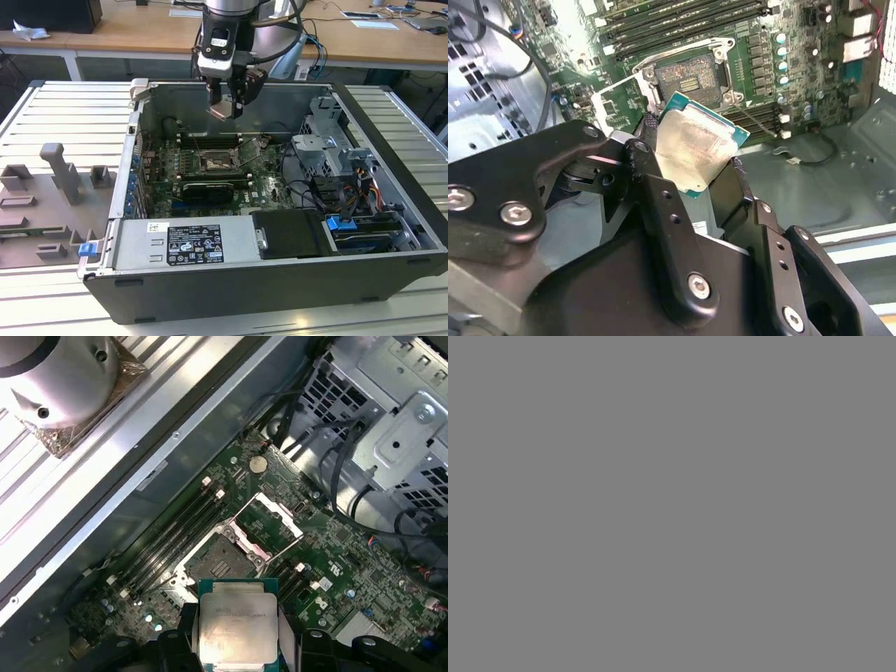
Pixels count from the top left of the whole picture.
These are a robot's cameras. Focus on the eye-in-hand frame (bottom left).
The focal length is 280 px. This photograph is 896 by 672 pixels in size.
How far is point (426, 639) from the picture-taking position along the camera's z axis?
0.298 meters

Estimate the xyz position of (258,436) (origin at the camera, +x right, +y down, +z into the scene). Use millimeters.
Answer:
(42, -82, 319)

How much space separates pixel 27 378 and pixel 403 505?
0.423 metres

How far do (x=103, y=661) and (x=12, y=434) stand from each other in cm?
37.2

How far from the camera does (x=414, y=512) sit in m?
0.323

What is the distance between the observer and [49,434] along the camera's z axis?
335 mm

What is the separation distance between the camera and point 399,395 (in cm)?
23.6

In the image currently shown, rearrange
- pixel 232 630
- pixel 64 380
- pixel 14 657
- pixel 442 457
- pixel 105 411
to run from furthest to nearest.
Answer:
1. pixel 105 411
2. pixel 64 380
3. pixel 442 457
4. pixel 14 657
5. pixel 232 630

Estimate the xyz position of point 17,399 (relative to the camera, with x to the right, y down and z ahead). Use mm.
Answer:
(-216, -114, 290)

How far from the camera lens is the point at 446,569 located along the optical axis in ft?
0.951

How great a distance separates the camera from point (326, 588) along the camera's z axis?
12.00 inches

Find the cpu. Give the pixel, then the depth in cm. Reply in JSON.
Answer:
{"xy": [237, 631], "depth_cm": 15.1}

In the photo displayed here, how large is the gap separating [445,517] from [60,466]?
427 millimetres

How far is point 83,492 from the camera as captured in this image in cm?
34.2

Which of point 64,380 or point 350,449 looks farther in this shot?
point 64,380

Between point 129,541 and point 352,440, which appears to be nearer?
point 352,440

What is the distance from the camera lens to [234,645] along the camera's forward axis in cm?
15.0

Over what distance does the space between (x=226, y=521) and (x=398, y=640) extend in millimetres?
228
